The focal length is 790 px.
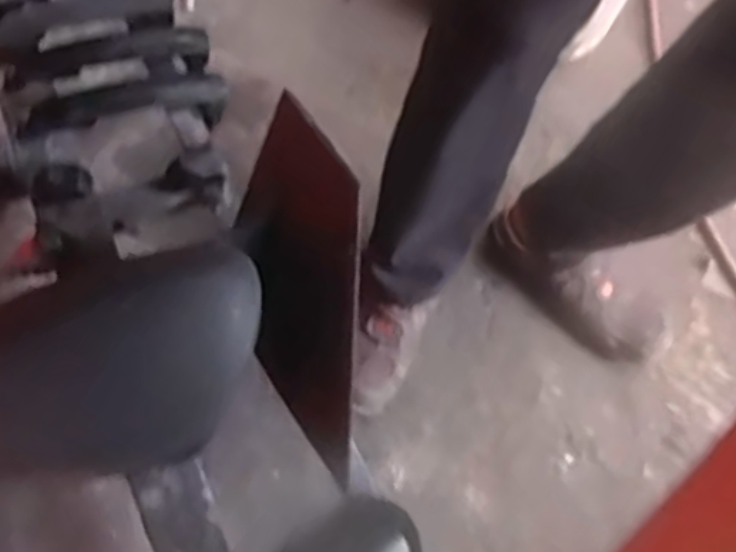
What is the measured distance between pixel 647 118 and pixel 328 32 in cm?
56.8

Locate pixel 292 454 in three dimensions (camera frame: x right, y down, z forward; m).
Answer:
(-0.087, 0.206, 0.906)

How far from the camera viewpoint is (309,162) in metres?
0.551

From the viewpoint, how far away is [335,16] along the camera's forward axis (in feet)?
3.964

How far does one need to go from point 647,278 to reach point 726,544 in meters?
0.740

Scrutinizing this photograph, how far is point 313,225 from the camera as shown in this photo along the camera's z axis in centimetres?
54.0

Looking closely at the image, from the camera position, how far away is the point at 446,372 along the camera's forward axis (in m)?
0.974

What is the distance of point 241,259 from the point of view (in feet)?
1.687

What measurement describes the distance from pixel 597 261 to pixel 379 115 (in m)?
0.377

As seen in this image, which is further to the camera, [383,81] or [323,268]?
[383,81]

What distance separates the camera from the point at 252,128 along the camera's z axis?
3.617 feet

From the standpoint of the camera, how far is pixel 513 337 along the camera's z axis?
3.335 ft

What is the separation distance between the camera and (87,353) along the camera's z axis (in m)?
0.481

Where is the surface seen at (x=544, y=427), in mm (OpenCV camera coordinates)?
(215, 185, 973)

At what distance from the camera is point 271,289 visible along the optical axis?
0.541m

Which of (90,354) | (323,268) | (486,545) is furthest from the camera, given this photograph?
(486,545)

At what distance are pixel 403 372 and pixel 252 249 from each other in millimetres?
448

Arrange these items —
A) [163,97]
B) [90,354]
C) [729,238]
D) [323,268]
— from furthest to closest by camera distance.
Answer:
[729,238] → [163,97] → [323,268] → [90,354]

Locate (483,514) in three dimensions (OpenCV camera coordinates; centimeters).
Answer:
(13.2, 27.3, 90.7)

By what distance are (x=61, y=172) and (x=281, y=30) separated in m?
0.619

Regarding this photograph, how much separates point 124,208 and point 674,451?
2.307 ft

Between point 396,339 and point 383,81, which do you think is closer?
point 396,339

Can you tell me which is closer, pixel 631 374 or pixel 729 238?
pixel 631 374
